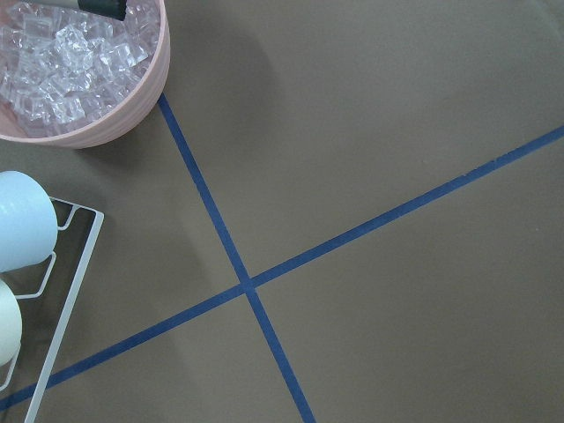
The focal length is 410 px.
**Question:** Depth estimate for the surface at x=346, y=85, please. (in cm) Digits only.
**Answer:** 41.7

**Question:** The surface at x=325, y=15 is it farther from camera than the surface at x=522, y=375? (yes/no)
**Answer:** Yes

**Question:** How far is the surface at x=346, y=85 located from the surface at x=550, y=363 in cm? Digits only.
**Answer:** 32.1

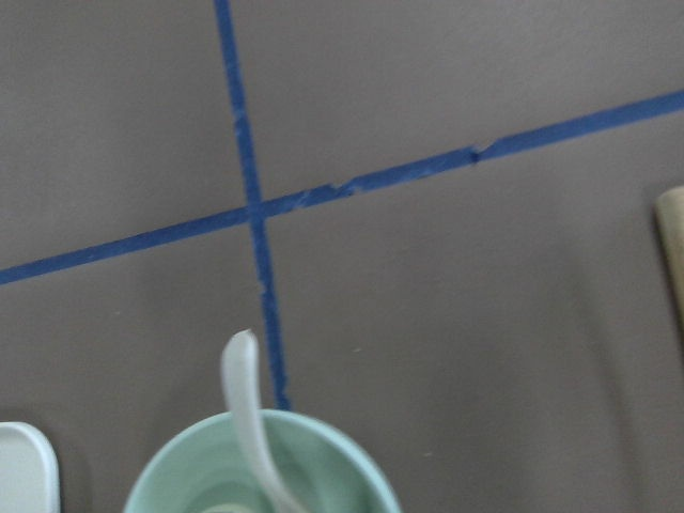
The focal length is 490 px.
**Question:** Depth estimate for the surface at x=622, y=79, please. (in cm) Digits only.
**Answer:** 25.1

**Question:** The surface at x=346, y=98 is it farther from camera than the surface at x=576, y=230? (yes/no)
**Answer:** Yes

**Question:** How far is the surface at x=429, y=219 located from the surface at x=554, y=87 in cm? Digits only.
**Answer:** 9.5

